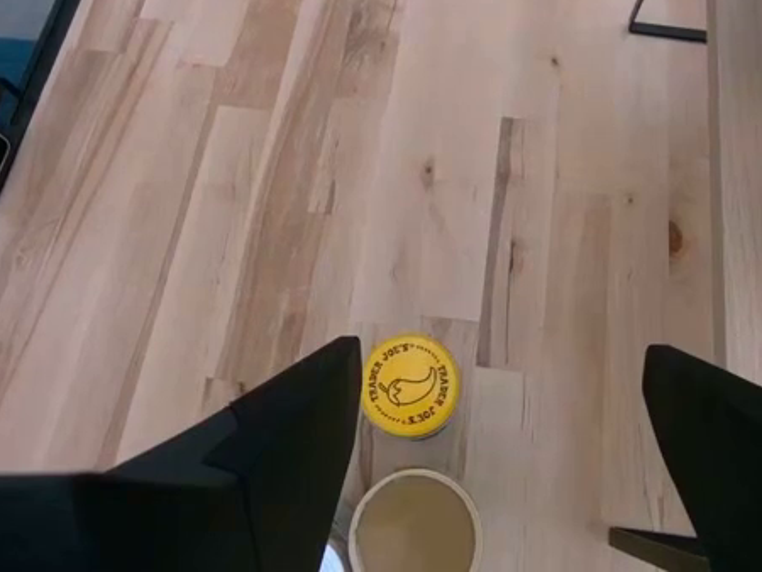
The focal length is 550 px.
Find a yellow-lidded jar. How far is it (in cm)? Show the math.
Position in the image: (410, 388)
Edge pixels: (410, 334), (410, 437)
Size in the image = 437 - 334 = 103 px
True size ~ 4.8 cm
Distance from the camera = focal length * true size / size in the image = 550 * 4.8 / 103 = 25.6 cm
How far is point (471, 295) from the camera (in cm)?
38.7
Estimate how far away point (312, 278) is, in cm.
38.8
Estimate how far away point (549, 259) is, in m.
0.40
